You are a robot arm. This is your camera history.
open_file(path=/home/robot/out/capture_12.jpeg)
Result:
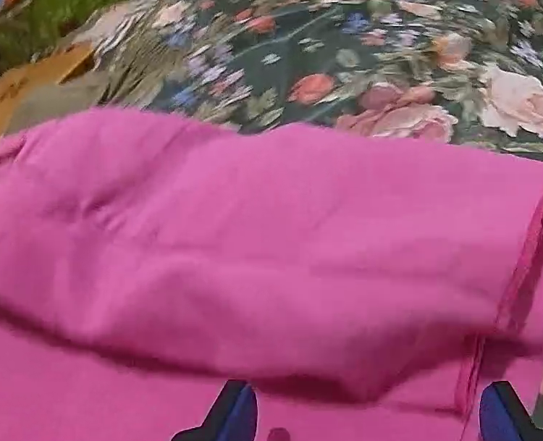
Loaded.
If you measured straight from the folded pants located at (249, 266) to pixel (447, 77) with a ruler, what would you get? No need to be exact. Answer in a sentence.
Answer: From the folded pants located at (249, 266) to pixel (447, 77) it is 17 cm.
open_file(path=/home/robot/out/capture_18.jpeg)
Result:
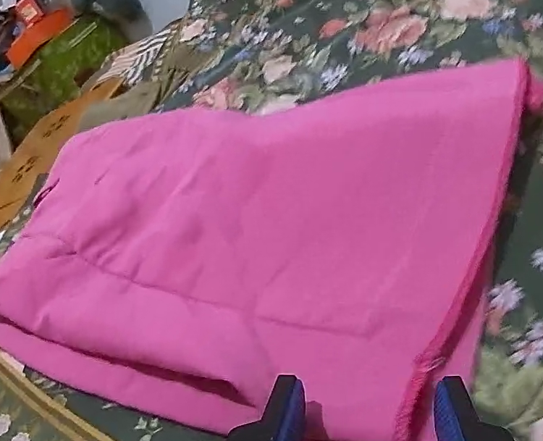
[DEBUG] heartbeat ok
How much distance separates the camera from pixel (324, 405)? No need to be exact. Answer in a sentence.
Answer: Measured from the camera, pixel (324, 405) is 12 cm away.
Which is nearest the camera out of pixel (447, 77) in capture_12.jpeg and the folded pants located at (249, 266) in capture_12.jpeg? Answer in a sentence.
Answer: Of the folded pants located at (249, 266) in capture_12.jpeg and pixel (447, 77) in capture_12.jpeg, the one nearer the lens is the folded pants located at (249, 266) in capture_12.jpeg.
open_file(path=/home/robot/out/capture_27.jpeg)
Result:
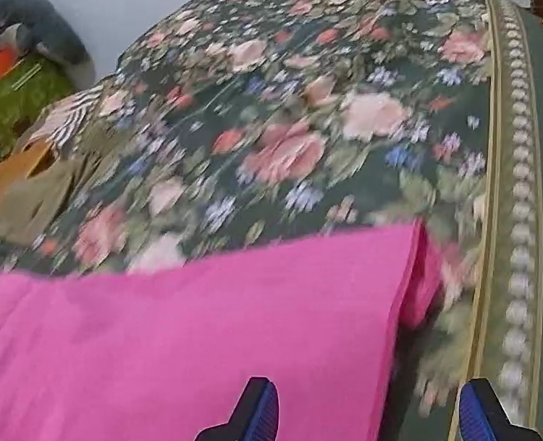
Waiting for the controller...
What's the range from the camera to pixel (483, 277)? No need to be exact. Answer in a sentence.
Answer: The distance from the camera to pixel (483, 277) is 22 cm.
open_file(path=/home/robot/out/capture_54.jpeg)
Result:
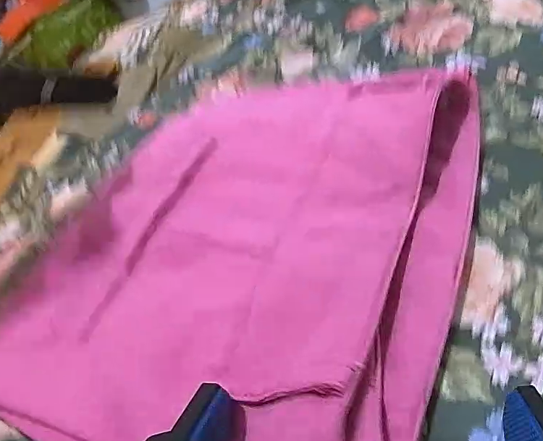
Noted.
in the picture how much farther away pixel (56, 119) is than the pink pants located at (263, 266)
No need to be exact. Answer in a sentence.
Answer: From the camera, pixel (56, 119) is more distant than the pink pants located at (263, 266) by 60 cm.
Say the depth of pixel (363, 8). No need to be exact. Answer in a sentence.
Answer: In camera coordinates, pixel (363, 8) has a depth of 36 cm.
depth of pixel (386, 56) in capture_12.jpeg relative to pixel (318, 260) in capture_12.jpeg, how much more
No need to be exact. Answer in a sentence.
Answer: The depth gap between pixel (318, 260) in capture_12.jpeg and the farther pixel (386, 56) in capture_12.jpeg is 12 cm.
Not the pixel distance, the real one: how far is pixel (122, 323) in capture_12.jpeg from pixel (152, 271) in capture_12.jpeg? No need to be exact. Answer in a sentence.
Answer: The estimated distance from pixel (152, 271) in capture_12.jpeg to pixel (122, 323) in capture_12.jpeg is 2 cm.
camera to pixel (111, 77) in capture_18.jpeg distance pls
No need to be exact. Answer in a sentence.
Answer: The distance between the lens and pixel (111, 77) in capture_18.jpeg is 108 cm.
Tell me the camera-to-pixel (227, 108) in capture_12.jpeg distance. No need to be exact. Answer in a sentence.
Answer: In camera coordinates, pixel (227, 108) in capture_12.jpeg has a depth of 28 cm.
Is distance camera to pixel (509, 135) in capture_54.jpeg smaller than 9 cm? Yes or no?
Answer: No.
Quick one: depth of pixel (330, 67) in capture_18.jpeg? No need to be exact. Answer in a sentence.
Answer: The distance between the lens and pixel (330, 67) in capture_18.jpeg is 37 cm.
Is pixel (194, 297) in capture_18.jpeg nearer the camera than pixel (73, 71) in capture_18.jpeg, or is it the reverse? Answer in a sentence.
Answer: Of pixel (194, 297) in capture_18.jpeg and pixel (73, 71) in capture_18.jpeg, the lower depth value goes to pixel (194, 297) in capture_18.jpeg.
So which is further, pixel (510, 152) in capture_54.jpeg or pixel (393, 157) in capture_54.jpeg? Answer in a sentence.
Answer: Of the pair pixel (510, 152) in capture_54.jpeg and pixel (393, 157) in capture_54.jpeg, the one farther out is pixel (510, 152) in capture_54.jpeg.
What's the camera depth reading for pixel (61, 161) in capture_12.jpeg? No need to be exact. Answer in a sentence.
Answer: The depth of pixel (61, 161) in capture_12.jpeg is 21 cm.
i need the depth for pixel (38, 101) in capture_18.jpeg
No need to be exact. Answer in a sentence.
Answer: The distance from the camera to pixel (38, 101) in capture_18.jpeg is 160 cm.
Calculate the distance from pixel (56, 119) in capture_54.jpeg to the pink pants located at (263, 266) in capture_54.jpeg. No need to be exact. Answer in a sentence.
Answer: Pixel (56, 119) in capture_54.jpeg and the pink pants located at (263, 266) in capture_54.jpeg sit about 75 cm from each other.
